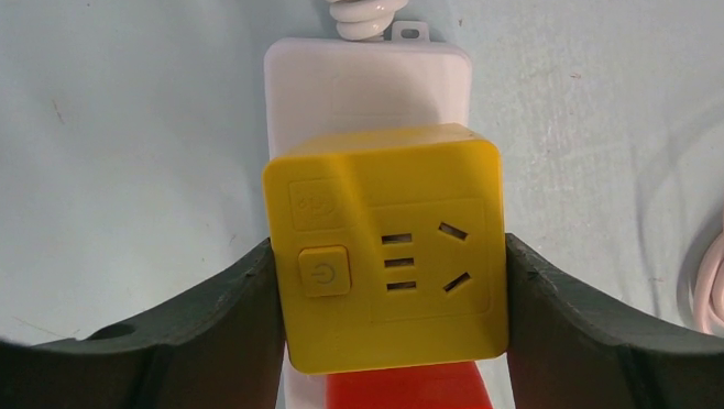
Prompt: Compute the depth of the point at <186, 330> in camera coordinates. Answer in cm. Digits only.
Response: 8.1

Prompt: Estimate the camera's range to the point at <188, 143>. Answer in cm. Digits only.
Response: 21.4

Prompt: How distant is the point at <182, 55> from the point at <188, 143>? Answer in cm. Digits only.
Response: 3.8

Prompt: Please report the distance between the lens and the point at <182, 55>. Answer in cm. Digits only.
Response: 19.9

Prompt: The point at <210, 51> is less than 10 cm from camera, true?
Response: nope

